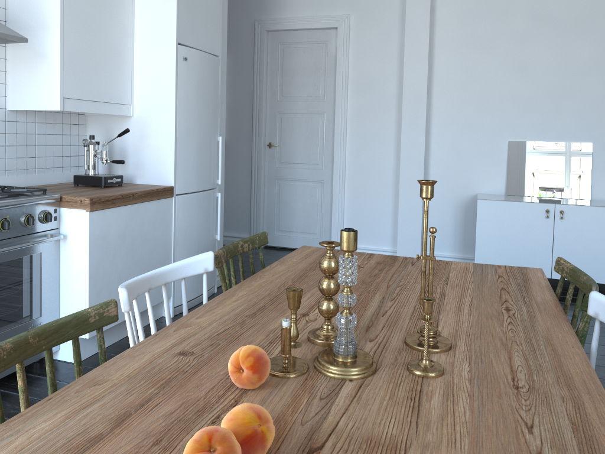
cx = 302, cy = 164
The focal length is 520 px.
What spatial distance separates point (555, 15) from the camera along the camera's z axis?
468 centimetres

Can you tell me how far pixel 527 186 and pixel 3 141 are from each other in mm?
4194

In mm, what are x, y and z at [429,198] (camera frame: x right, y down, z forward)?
(309, 83, 1269)

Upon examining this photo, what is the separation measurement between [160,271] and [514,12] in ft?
14.3

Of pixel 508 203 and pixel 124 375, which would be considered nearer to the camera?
pixel 124 375

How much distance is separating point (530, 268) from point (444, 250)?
3054 millimetres

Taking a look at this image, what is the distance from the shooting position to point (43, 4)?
2.88 metres

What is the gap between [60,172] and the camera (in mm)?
3400

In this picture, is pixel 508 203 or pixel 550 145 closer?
pixel 508 203

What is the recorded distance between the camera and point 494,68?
16.0 ft

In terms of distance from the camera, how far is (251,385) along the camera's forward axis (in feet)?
3.35

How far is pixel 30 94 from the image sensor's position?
9.62 ft

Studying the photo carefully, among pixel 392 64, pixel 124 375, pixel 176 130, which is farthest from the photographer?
pixel 392 64

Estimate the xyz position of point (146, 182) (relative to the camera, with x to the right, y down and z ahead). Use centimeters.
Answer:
(-104, 12, 348)

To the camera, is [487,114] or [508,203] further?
[487,114]

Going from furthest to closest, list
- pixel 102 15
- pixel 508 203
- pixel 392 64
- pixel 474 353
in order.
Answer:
pixel 392 64, pixel 508 203, pixel 102 15, pixel 474 353

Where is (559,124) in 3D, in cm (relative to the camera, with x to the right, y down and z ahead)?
(232, -37, 471)

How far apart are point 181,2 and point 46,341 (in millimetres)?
2744

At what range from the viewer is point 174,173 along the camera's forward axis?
11.2 feet

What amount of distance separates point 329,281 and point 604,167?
4.24m

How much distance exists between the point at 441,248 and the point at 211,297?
236 cm

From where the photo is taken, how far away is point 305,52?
5.50 m

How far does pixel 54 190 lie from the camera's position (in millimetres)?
2963
